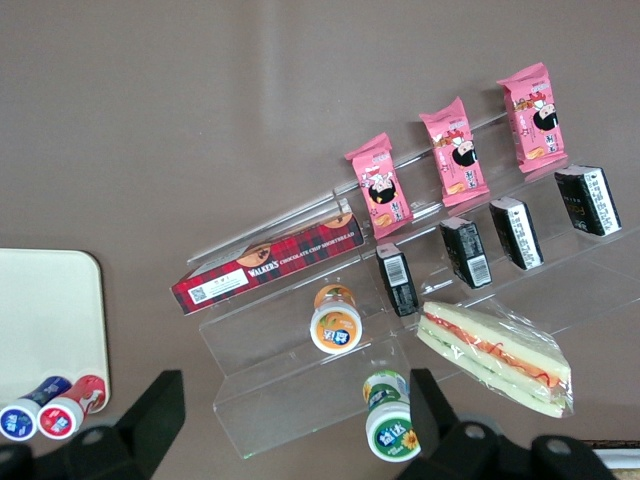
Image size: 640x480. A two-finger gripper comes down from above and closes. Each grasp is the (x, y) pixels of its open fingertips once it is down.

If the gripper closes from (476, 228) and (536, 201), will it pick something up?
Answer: Yes

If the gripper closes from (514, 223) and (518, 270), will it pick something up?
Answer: No

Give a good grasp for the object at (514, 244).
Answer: [[485, 234], [540, 234]]

